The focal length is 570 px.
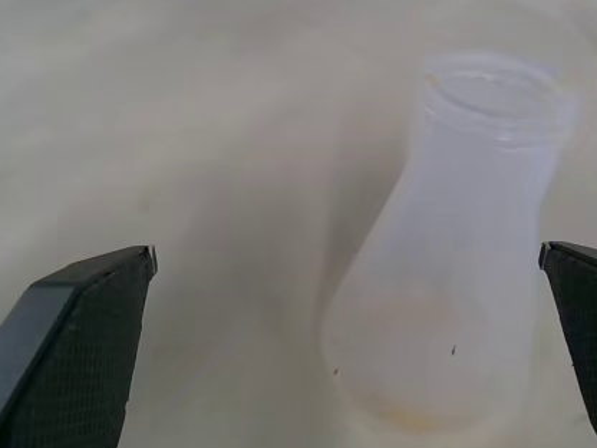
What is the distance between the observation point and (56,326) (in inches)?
2.70

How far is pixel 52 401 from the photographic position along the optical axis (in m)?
0.065

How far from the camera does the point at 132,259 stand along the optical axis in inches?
3.70

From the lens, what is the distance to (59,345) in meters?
0.067

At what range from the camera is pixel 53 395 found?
65 mm

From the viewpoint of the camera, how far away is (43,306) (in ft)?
0.239

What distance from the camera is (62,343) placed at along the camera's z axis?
2.66 inches

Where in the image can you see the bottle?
[455,244]

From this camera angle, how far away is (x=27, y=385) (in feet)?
0.201
